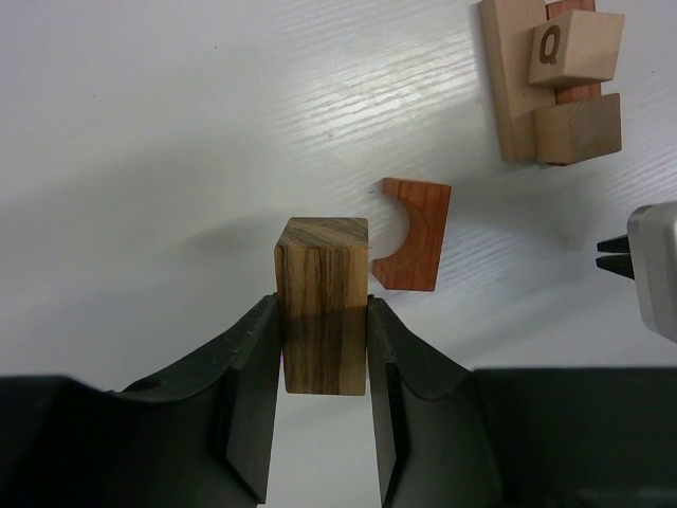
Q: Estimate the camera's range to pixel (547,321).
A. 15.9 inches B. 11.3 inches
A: B
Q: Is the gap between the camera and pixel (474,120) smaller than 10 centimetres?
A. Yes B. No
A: B
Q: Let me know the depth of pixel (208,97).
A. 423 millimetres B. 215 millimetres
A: B
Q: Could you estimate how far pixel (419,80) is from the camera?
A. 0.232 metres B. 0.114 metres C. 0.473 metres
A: A
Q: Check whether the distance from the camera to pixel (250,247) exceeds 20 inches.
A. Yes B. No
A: B
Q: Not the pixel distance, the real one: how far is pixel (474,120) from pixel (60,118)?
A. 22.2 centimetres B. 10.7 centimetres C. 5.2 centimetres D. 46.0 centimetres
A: A
